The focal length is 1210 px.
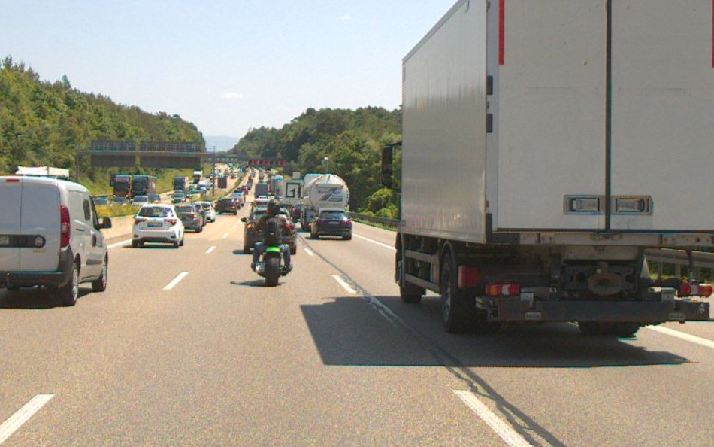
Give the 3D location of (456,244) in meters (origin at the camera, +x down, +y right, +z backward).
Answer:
(0.25, 1.23, -15.20)

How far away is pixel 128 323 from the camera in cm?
1568

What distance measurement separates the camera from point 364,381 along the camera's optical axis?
11.0 m

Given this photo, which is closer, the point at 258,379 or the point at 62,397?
the point at 62,397

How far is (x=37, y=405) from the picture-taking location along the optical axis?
916 cm

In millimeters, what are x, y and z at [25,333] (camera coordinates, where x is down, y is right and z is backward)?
(1250, -3931, -14262)

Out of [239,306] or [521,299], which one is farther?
[239,306]

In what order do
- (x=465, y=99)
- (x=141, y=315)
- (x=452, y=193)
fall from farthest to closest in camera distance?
1. (x=141, y=315)
2. (x=452, y=193)
3. (x=465, y=99)

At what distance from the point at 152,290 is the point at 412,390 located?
39.0 feet

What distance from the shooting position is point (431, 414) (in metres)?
9.25

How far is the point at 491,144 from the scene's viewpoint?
12.6 meters

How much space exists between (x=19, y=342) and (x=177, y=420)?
5.35 m

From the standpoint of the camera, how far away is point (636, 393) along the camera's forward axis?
413 inches

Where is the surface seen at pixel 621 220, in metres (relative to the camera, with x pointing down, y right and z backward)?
(-0.03, 2.67, -12.42)

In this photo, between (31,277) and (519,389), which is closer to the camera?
(519,389)

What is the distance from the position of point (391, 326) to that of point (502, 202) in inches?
170

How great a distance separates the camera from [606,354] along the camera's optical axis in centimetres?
1340

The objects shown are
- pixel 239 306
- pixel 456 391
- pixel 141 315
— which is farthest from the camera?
pixel 239 306

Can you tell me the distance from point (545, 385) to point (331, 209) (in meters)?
47.4

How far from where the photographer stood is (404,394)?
10276 mm

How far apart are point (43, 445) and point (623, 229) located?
268 inches

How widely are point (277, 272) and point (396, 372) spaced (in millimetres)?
11788

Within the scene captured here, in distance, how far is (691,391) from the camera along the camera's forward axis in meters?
10.7
